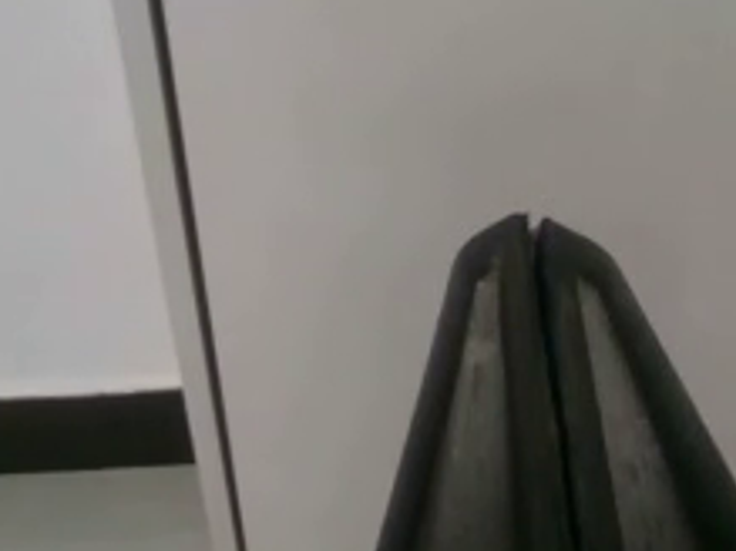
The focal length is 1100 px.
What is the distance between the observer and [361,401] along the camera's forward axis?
0.384m

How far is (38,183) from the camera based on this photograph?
68.4cm

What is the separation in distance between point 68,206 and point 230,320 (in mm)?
374

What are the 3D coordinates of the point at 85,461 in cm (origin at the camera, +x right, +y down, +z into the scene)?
(-21.0, 14.0, 83.2)

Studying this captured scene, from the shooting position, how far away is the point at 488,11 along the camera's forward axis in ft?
0.954

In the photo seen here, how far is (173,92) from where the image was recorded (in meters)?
0.300

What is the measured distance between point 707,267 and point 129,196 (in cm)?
42.1

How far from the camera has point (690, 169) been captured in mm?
331

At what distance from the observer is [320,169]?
32.0 centimetres

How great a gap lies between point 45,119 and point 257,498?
1.090ft

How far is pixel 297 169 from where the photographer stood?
0.319m

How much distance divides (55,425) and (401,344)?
1.669 feet

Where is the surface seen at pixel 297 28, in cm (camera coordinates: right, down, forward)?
(-1.8, -6.4, 29.0)

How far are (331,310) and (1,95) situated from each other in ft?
1.208

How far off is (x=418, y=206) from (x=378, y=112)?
3.6 cm

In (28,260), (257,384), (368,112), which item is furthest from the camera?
(28,260)

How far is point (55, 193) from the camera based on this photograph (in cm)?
69.0

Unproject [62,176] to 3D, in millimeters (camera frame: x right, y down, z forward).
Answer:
(-185, -60, 683)

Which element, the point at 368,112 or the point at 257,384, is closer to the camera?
the point at 368,112

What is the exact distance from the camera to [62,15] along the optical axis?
614 millimetres

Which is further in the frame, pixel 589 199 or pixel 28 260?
pixel 28 260

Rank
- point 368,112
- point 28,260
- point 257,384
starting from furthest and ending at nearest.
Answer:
point 28,260, point 257,384, point 368,112
